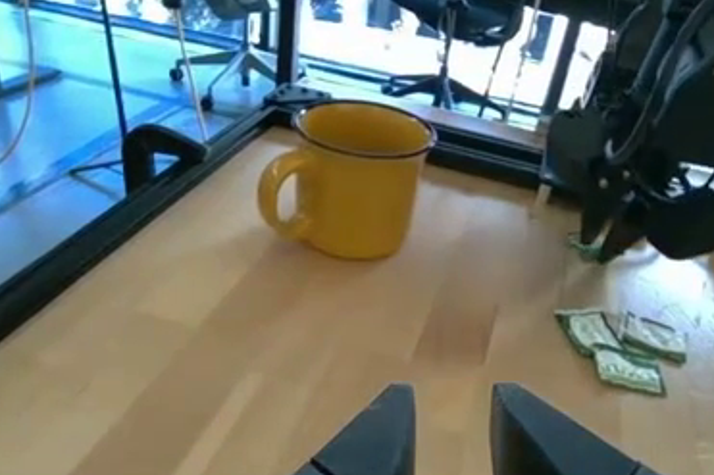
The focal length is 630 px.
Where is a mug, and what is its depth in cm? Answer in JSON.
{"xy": [355, 164], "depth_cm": 45.2}
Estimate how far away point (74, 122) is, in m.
2.563
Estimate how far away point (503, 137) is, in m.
0.713
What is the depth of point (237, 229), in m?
0.520
